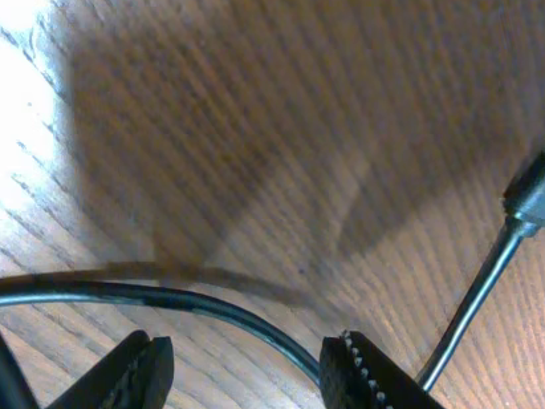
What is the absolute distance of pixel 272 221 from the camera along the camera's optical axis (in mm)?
102

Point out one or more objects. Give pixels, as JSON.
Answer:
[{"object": "thin black strand", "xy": [85, 290]}]

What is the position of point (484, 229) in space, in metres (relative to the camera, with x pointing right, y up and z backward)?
(0.059, -0.007, -0.124)

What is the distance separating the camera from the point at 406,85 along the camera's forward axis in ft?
0.301

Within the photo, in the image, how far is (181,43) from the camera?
0.244ft

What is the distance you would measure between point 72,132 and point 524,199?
0.361 ft

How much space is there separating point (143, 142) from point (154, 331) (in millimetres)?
54

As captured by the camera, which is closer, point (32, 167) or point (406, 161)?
point (32, 167)

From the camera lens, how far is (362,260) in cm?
11.7

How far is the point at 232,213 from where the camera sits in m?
0.097

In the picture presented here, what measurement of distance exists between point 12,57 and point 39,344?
0.070m

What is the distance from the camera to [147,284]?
0.102 m

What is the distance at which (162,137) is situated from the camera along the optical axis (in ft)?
0.272

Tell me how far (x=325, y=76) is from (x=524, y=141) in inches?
2.28

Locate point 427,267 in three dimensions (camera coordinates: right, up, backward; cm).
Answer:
(4.4, -1.8, -12.6)

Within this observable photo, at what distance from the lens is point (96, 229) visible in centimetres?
9.0

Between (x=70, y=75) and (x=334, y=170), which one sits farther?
(x=334, y=170)
